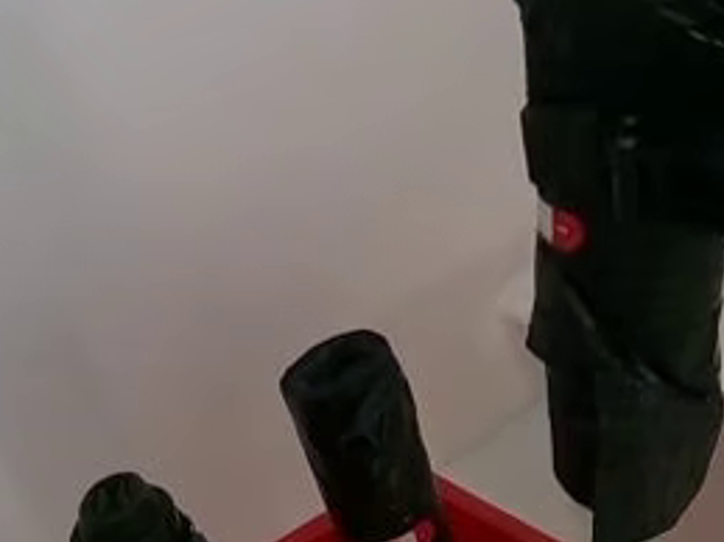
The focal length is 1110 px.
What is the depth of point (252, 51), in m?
0.535
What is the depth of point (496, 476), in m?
0.613
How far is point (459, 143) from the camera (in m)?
0.602
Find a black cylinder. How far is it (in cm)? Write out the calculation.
Pixel: (348, 392)
Endpoints: (344, 541), (441, 504)
Size in pixels = sqrt((441 - 344)^2 + (541 - 504)^2) = 104 px
Actual size: about 4.0 cm
Depth = focal length * actual size / size in pixels = 1110 * 4.0 / 104 = 42.7 cm
